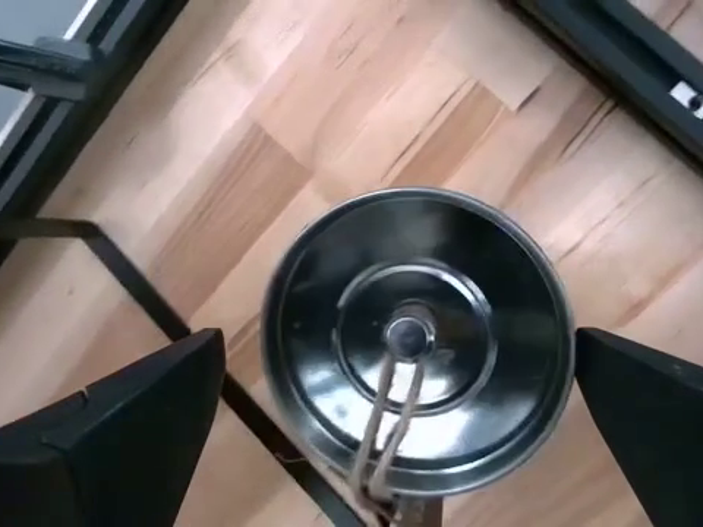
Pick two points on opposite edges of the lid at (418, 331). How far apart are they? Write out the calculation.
True span ≈ 7.6 cm
Endpoints: (418, 189), (418, 495)
Apparent span = 495 − 189 = 306 px
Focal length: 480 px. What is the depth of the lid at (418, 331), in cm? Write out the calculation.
Distance = focal length × true span ÷ apparent span = 480 × 7.6 ÷ 306 = 11.9 cm
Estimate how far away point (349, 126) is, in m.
0.21
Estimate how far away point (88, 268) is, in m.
0.25
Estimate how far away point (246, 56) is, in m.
0.22
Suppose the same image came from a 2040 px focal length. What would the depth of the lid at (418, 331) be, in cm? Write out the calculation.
Distance = focal length × true span ÷ apparent span = 2040 × 7.6 ÷ 306 = 50.7 cm
